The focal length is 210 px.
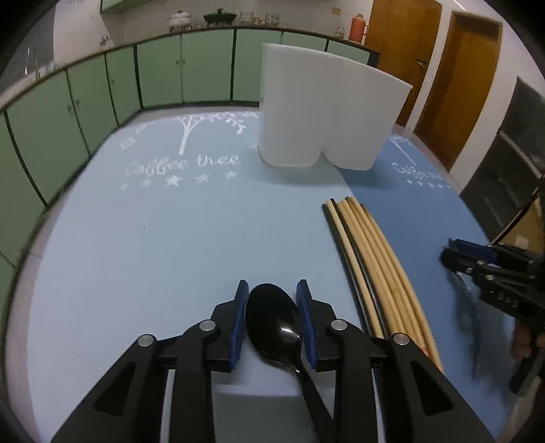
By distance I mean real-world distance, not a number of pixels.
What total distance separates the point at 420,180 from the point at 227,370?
325 millimetres

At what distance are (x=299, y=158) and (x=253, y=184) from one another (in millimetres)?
57

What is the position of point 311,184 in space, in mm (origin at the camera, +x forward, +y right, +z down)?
(198, 38, -46)

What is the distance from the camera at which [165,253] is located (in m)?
0.135

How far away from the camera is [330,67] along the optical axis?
0.401 feet

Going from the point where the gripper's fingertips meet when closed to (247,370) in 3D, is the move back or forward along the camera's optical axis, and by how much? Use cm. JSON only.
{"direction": "back", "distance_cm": 3.4}

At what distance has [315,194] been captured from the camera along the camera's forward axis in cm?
19.0

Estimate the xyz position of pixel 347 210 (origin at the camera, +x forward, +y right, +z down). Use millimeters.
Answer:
(178, 66, -19)

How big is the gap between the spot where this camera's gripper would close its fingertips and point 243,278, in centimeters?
1.9

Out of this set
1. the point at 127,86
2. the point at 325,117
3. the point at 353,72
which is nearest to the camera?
the point at 353,72

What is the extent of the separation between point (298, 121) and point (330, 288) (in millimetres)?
141

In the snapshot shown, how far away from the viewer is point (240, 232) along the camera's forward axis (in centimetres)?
15.4

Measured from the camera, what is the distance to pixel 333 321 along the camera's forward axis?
7.8 centimetres

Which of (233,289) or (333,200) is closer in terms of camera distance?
(233,289)

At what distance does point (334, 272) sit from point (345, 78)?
0.526ft

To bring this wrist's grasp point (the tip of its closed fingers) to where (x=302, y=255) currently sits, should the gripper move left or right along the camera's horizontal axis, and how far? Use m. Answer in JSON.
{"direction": "right", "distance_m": 0.022}

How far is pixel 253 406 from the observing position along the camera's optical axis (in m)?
0.084

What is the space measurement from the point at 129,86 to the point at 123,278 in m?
2.064

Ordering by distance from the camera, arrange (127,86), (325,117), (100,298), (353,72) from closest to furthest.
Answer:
(100,298)
(353,72)
(325,117)
(127,86)

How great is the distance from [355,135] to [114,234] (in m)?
0.247

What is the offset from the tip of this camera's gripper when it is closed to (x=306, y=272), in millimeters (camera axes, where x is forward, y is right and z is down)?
(9, 23, -7)

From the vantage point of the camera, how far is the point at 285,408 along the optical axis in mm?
84

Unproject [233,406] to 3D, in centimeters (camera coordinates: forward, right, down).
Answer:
(8.3, -2.2, 9.5)

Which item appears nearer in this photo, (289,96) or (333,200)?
(289,96)

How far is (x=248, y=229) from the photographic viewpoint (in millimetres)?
156

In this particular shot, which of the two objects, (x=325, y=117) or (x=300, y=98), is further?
(x=325, y=117)

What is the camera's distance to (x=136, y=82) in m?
1.259
